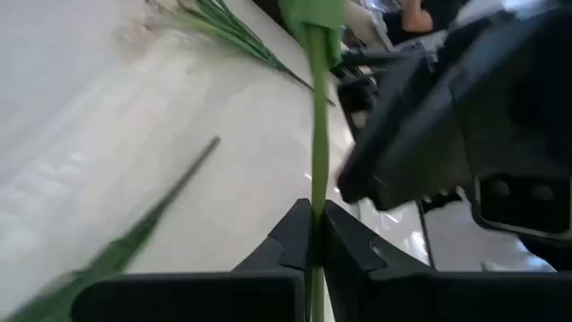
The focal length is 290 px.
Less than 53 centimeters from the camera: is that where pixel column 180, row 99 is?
yes

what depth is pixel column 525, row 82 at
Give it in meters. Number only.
0.094

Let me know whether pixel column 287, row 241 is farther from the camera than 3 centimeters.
yes

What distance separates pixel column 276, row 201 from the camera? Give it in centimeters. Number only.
27.4

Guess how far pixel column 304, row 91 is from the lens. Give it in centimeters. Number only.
41.9

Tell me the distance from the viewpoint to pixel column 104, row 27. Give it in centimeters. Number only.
23.5

